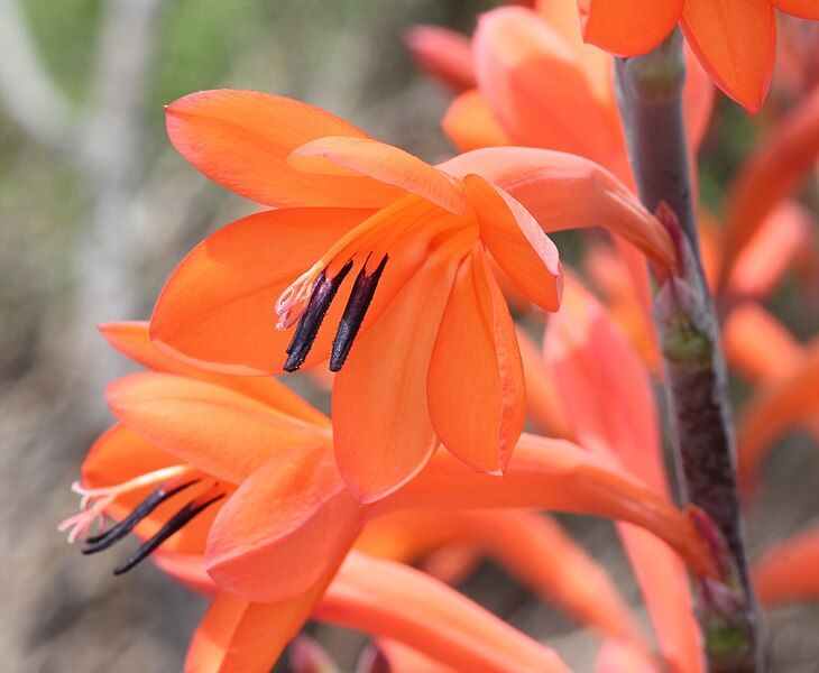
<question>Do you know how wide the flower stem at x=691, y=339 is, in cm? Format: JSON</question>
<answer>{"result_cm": 0.6}</answer>
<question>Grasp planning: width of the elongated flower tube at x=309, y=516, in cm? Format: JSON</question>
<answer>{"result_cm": 2.7}</answer>
